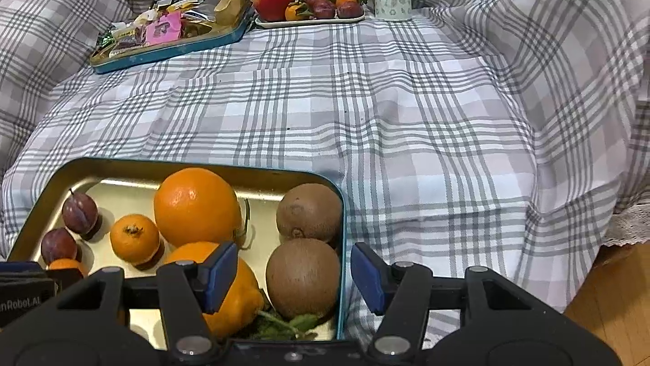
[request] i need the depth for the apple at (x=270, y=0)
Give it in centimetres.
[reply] 52.3 cm
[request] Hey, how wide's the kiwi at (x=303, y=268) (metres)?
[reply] 0.050 m
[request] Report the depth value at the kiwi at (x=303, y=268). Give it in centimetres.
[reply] 21.9 cm
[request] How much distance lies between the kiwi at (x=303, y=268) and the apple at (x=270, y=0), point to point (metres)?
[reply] 0.464 m
